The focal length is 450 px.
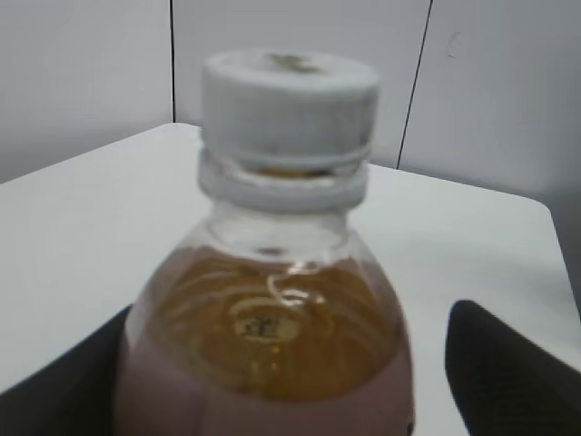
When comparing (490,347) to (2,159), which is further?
(2,159)

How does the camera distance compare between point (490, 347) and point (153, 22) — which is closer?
point (490, 347)

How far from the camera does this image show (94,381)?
0.287 feet

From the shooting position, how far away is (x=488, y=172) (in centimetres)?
58.0

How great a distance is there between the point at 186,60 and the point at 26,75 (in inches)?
9.33

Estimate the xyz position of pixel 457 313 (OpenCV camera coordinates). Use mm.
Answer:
(41, 27, 110)

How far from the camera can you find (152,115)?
2.378 feet

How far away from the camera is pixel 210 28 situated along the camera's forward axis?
0.665 meters

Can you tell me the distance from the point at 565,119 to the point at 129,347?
1.862ft

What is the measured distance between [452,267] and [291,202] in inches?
6.99

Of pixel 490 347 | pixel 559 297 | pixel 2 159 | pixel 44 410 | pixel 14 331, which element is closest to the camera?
pixel 44 410

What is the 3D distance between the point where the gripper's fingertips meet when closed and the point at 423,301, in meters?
0.257

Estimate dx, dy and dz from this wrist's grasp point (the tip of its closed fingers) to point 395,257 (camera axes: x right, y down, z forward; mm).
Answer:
(93, 14, 287)

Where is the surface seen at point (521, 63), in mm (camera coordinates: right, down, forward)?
(266, -162, 520)

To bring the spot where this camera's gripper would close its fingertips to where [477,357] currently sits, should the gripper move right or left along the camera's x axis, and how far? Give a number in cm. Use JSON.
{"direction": "right", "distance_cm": 3.9}

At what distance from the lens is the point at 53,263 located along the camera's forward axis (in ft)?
1.195

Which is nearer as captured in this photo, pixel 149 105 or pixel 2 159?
pixel 2 159

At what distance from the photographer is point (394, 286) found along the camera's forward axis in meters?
0.365

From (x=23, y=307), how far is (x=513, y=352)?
0.326m

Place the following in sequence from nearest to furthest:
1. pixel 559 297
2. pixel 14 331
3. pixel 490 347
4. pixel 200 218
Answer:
pixel 490 347 < pixel 14 331 < pixel 559 297 < pixel 200 218

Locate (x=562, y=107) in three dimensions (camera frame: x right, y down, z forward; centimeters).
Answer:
(31.4, -11.0, 52.1)

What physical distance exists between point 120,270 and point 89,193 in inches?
6.10

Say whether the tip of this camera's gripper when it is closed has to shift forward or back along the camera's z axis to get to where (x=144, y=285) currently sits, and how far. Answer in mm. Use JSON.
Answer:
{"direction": "forward", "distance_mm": 225}

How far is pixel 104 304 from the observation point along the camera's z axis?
32.5 cm

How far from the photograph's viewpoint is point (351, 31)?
1.902 ft

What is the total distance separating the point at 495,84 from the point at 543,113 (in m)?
0.065

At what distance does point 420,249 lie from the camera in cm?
42.3
